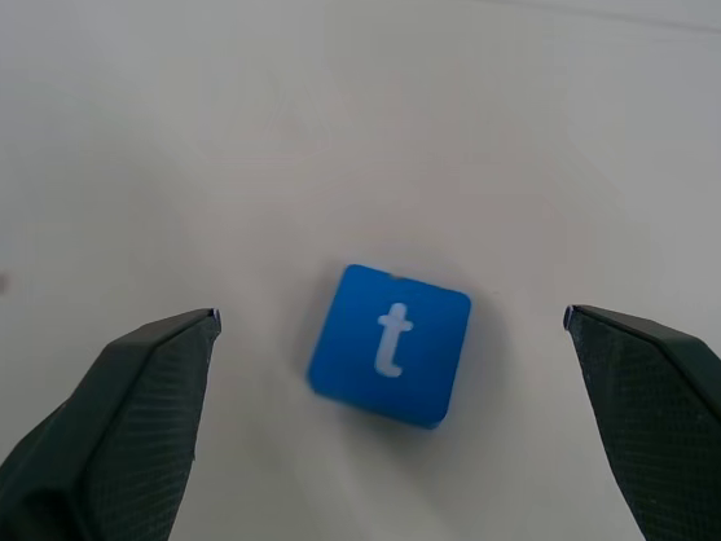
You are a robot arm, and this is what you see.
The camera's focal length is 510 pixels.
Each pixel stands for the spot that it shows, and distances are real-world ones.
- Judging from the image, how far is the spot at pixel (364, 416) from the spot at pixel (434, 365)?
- 21mm.
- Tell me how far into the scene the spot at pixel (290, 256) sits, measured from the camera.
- 143mm.
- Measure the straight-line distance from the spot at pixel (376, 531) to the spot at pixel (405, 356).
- 39mm.
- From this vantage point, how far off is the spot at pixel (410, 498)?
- 112mm.
